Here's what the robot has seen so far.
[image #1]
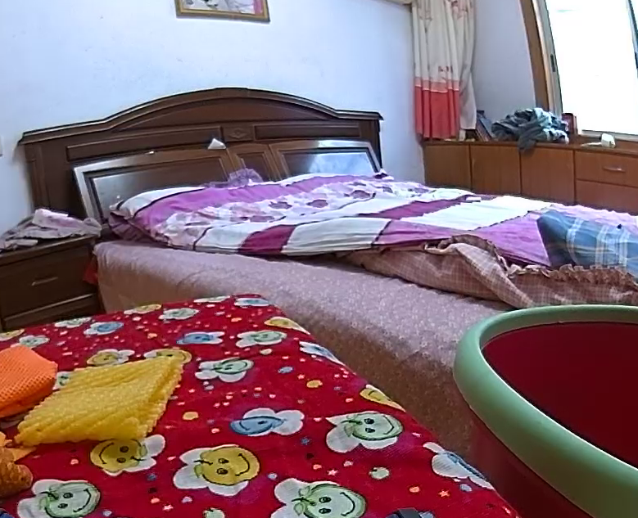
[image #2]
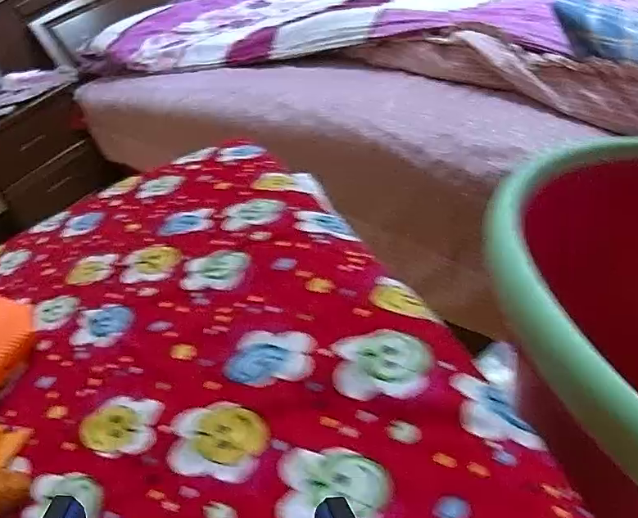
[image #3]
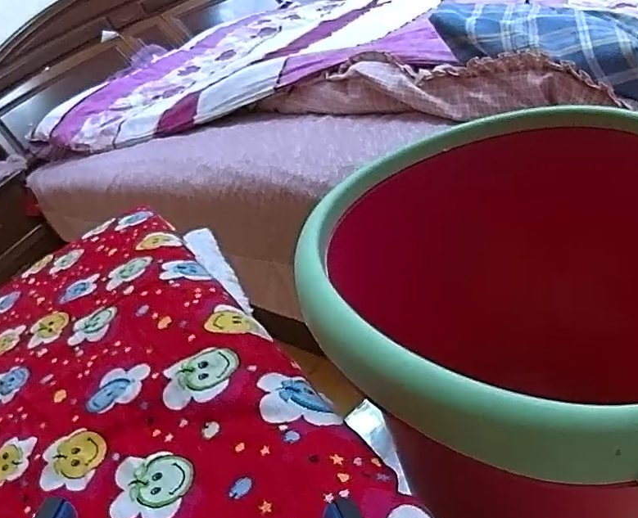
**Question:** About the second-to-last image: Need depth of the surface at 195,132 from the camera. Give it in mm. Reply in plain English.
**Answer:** The distance between the lens and the surface at 195,132 is 1082 mm.

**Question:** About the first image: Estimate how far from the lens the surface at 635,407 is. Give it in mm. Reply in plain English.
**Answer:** The surface at 635,407 appears at a camera distance of 337 mm.

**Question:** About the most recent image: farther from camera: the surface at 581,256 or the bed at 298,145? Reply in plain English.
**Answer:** Of the surface at 581,256 and the bed at 298,145, the one farther from the camera is the bed at 298,145.

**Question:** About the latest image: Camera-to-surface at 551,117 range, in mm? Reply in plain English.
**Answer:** Measured from the camera, the surface at 551,117 is 298 mm away.

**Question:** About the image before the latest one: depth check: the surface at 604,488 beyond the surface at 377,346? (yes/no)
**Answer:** no

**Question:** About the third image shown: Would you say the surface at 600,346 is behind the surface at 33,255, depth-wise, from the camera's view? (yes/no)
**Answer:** no

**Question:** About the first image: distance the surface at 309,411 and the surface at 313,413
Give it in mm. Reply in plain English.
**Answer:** The 3D distance between the surface at 309,411 and the surface at 313,413 comes to 4 mm.

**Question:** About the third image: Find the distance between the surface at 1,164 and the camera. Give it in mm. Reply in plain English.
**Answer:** The image puts the surface at 1,164 at a depth of 1657 mm.

